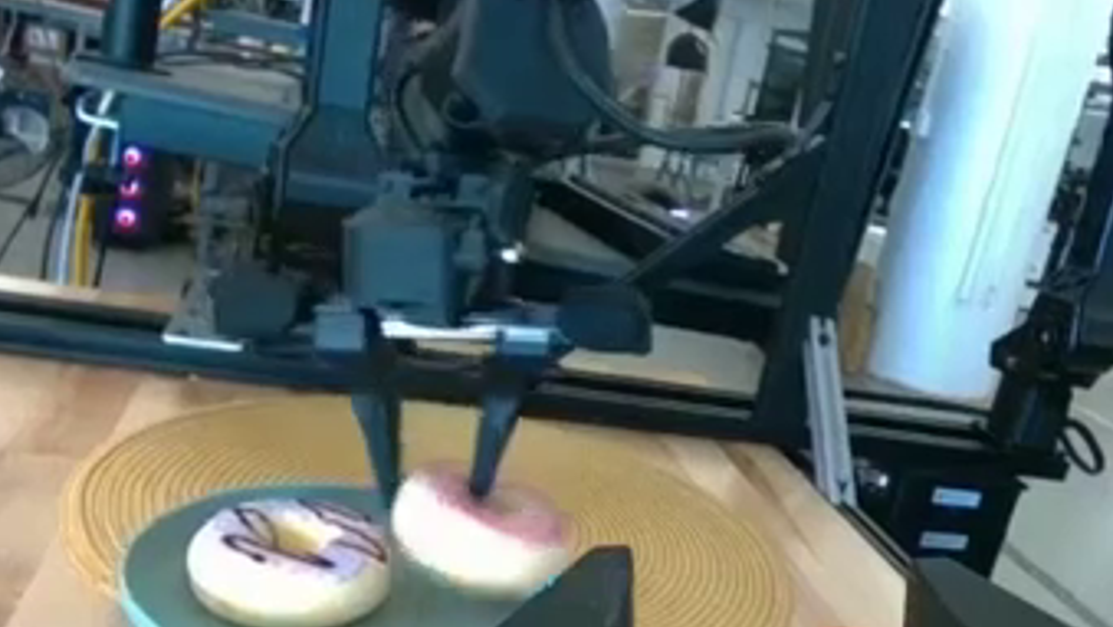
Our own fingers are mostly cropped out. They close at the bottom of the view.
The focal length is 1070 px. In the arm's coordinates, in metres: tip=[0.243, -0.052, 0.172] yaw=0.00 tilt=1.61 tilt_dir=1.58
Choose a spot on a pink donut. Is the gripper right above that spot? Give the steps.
Pink donut: pixel (487, 540)
Where the gripper would land: below the image
Gap right in the image: about -0.059 m
Gap up in the image: about 0.271 m
Image right, in the arm's axes = (cos(yaw), sin(yaw)) = (cos(0.00), sin(0.00)) = (1.000, 0.000)
Image up, in the arm's axes = (-sin(yaw), cos(yaw)) = (0.000, 1.000)
Move = gap right * image right + gap up * image up = -0.059 * (1.000, 0.000) + 0.271 * (0.000, 1.000) = (-0.059, 0.271) m
Target = tip + move = (0.243, -0.052) + (-0.059, 0.271) = (0.184, 0.219) m
Length of the move = sqrt((-0.059)^2 + 0.271^2) = 0.277 m
Lined up (within 0.02 m)? 0.277 >= 0.02, so no
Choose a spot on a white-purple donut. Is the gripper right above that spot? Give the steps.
White-purple donut: pixel (290, 553)
Where the gripper would land: below the image
Gap right in the image: about -0.122 m
Gap up in the image: about 0.239 m
Image right, in the arm's axes = (cos(yaw), sin(yaw)) = (cos(0.00), sin(0.00)) = (1.000, 0.000)
Image up, in the arm's axes = (-sin(yaw), cos(yaw)) = (0.000, 1.000)
Move = gap right * image right + gap up * image up = -0.122 * (1.000, 0.000) + 0.239 * (0.000, 1.000) = (-0.122, 0.239) m
Target = tip + move = (0.243, -0.052) + (-0.122, 0.239) = (0.121, 0.187) m
Length of the move = sqrt((-0.122)^2 + 0.239^2) = 0.268 m
Lined up (within 0.02 m)? 0.268 >= 0.02, so no
